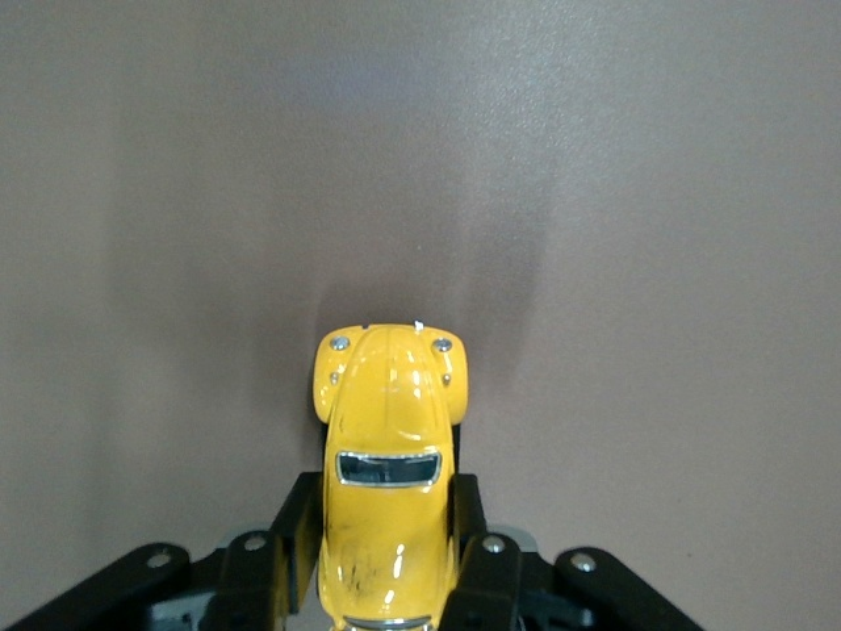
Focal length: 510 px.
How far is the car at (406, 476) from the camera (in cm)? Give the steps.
True size ≈ 3.6 cm
Opposite edges: (323, 476), (452, 476)
Size in pixels = 452 − 323 = 129 px
Distance from the camera = focal length × true size ÷ size in pixels = 510 × 3.6 ÷ 129 = 14.2 cm
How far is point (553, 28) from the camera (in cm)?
15.4
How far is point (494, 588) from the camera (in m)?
0.098
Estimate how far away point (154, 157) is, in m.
0.153
